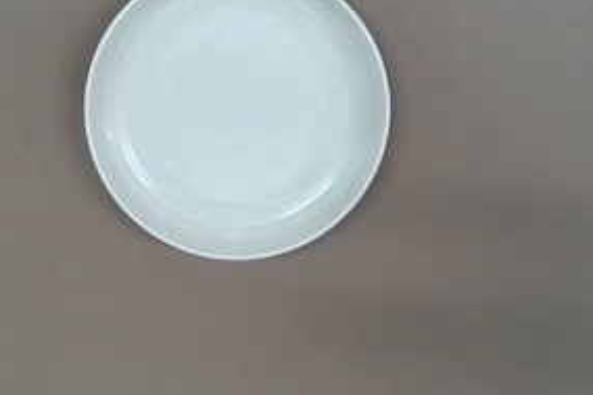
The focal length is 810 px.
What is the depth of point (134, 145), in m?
0.547
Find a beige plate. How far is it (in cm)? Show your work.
Pixel: (234, 109)
Edges: (84, 109), (391, 109)
Span in pixels = 391 - 84 = 307 px
Actual span ~ 20.0 cm
Depth = focal length * actual span / span in pixels = 810 * 20.0 / 307 = 52.8 cm
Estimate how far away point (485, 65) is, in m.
0.543
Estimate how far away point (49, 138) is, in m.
0.556
